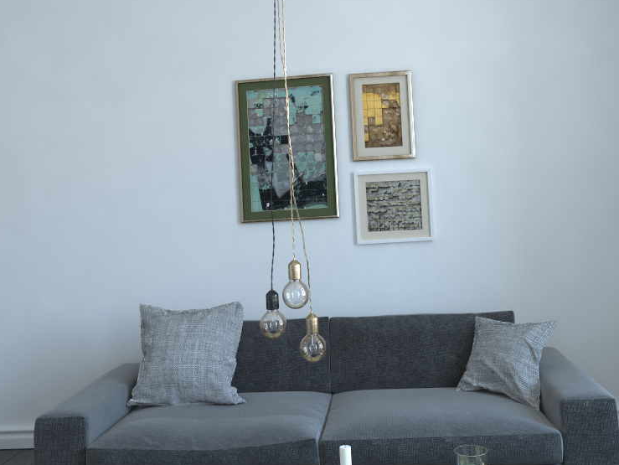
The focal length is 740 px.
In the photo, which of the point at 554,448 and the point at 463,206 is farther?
the point at 463,206

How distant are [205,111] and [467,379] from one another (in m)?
2.05

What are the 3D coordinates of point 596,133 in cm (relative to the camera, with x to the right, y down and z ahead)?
(160, -55, 401)

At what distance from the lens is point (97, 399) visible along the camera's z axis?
11.1 feet

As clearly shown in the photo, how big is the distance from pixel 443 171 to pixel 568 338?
1146mm

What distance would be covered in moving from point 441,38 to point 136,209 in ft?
6.53

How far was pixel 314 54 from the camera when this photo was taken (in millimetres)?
4140

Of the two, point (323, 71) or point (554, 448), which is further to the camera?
point (323, 71)

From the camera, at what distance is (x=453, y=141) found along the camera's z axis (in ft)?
13.4

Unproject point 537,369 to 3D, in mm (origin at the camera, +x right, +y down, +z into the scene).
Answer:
(1029, 614, 3357)

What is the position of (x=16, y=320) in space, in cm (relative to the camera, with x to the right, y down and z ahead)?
(-168, 50, 436)

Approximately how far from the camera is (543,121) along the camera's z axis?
4.03 metres

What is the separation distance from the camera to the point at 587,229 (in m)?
4.04

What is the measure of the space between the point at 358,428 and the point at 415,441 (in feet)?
0.78

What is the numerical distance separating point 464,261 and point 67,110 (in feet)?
7.99

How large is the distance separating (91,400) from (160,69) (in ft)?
6.17

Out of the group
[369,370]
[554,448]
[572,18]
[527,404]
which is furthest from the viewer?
[572,18]

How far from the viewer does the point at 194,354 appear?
357 centimetres

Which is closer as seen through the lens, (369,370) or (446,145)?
(369,370)

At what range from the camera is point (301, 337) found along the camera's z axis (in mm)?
3814

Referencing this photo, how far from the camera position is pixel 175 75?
422 centimetres

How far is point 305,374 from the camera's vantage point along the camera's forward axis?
3770mm

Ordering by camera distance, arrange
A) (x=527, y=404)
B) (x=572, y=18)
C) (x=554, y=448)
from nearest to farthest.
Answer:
(x=554, y=448) → (x=527, y=404) → (x=572, y=18)
